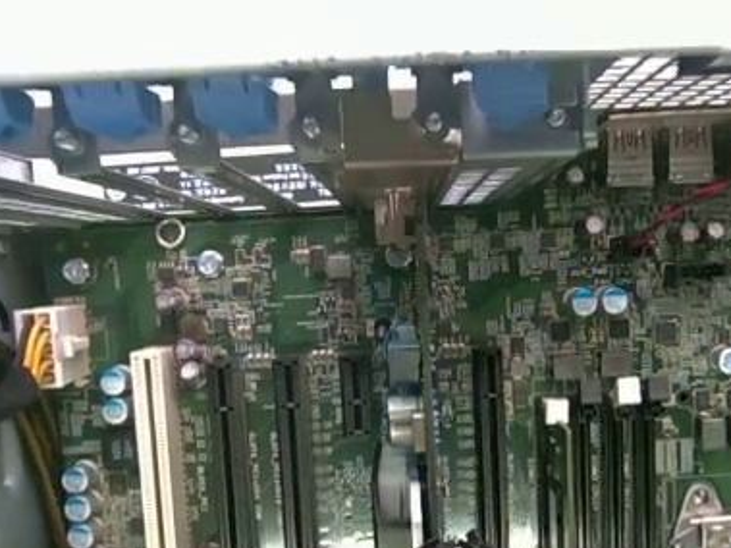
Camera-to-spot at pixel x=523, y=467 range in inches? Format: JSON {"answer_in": 9.2}
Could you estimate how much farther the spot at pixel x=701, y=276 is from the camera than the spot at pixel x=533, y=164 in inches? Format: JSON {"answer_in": 3.4}
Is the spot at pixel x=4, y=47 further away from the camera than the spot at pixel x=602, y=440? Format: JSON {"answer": false}
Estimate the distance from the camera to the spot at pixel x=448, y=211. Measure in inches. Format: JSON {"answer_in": 9.3}
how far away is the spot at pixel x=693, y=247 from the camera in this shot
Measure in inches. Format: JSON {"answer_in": 9.1}
